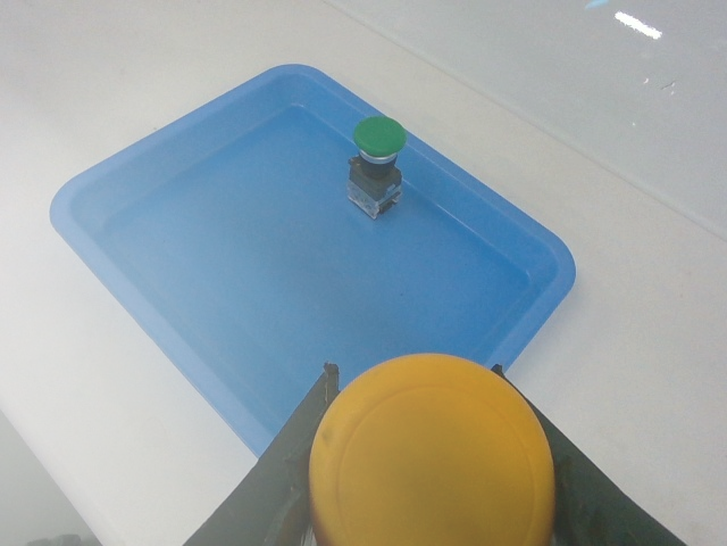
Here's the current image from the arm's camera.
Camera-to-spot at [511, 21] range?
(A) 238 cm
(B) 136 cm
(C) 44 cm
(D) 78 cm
C
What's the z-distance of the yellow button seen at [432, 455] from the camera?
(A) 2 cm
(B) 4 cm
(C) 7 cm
C
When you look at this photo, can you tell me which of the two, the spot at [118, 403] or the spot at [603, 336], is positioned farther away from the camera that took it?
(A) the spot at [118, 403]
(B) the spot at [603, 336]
B
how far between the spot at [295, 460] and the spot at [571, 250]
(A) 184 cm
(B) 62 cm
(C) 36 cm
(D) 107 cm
C
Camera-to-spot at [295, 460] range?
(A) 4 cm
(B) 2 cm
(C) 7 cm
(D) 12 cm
C
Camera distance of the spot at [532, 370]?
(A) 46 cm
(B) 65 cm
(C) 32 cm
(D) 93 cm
C
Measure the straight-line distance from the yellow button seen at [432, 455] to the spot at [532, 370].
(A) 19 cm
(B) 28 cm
B
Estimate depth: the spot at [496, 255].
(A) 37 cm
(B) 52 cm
A
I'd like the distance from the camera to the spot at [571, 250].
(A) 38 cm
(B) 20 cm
A
